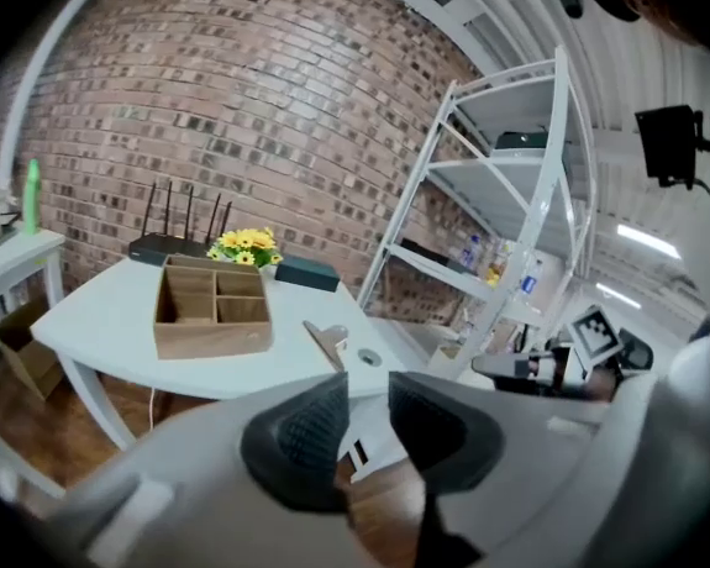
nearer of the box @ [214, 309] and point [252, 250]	the box @ [214, 309]
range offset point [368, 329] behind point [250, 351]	27.5 cm
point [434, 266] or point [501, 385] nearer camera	point [501, 385]
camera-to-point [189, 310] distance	28.8 cm
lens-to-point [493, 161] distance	46.0 cm
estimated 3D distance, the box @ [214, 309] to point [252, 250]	23.5 cm
